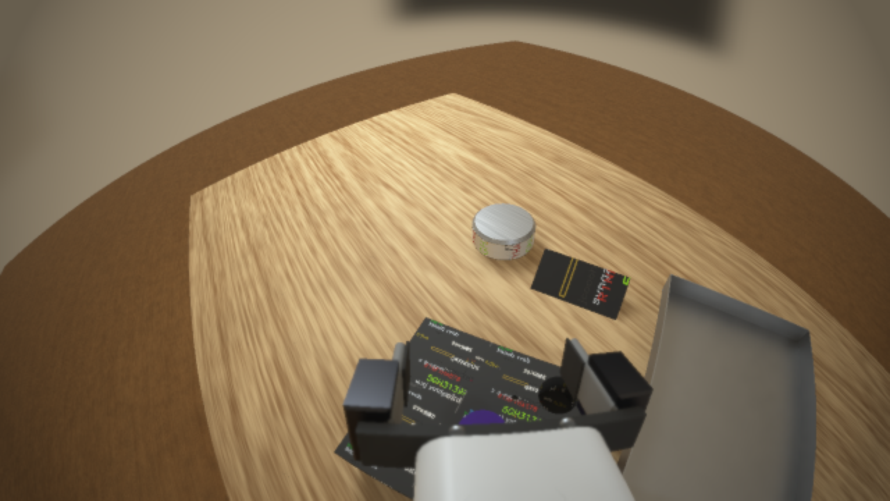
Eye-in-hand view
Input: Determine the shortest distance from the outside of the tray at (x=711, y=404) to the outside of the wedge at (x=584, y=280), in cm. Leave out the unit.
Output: 5
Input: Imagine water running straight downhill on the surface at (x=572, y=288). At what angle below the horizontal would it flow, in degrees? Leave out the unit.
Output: 38
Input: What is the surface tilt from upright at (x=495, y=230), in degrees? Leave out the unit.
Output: 90
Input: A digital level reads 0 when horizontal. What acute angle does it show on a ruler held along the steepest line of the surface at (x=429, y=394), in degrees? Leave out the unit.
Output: 0
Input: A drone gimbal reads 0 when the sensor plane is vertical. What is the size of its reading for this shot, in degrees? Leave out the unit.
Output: 44
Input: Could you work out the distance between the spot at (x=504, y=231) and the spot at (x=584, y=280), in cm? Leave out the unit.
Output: 12
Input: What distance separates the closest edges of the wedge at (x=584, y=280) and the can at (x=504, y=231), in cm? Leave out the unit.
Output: 3
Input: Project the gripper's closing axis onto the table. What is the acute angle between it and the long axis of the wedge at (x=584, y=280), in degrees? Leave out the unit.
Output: 32
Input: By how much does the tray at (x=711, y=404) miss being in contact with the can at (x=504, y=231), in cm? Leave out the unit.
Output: 19
